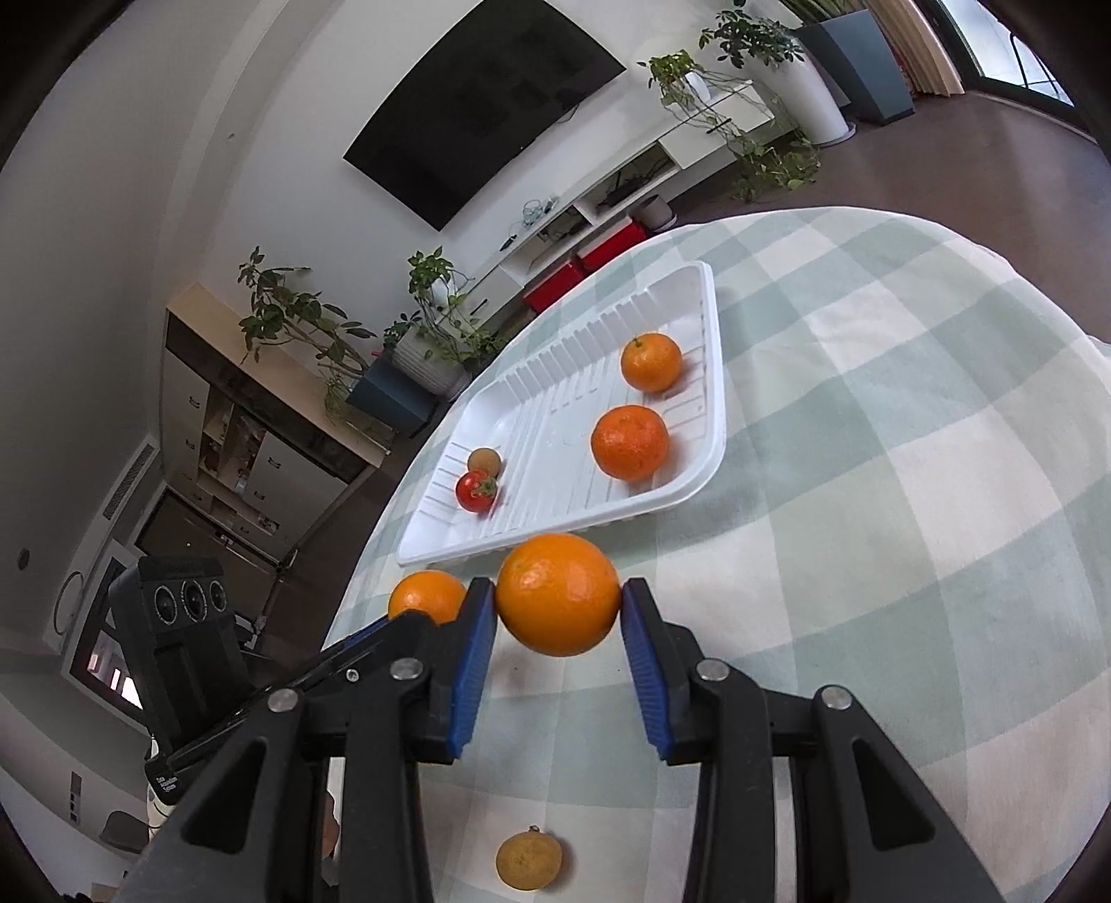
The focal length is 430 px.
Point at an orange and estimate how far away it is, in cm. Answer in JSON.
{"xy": [557, 597], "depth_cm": 10.8}
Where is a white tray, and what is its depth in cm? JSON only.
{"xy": [541, 409], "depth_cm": 35.3}
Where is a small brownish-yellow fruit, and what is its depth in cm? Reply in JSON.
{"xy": [484, 459], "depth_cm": 33.4}
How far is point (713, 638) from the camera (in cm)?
13.9
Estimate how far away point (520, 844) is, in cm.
11.5
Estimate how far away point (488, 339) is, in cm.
218.3
